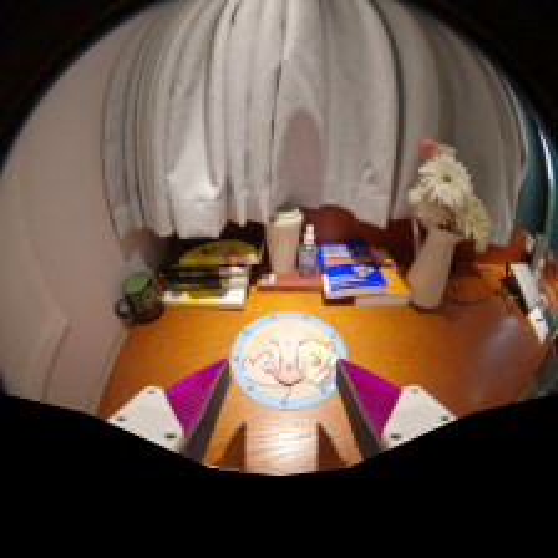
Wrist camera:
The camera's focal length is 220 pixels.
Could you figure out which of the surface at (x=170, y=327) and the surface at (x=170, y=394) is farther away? surface at (x=170, y=327)
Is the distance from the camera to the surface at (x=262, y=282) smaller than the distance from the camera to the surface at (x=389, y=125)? nope
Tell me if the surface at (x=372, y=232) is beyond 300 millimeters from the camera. yep
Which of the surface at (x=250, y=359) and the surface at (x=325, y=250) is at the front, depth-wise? surface at (x=250, y=359)
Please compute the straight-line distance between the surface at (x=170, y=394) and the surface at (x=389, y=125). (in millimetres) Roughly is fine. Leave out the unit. 481
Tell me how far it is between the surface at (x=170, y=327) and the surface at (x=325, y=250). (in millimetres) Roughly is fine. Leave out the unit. 448
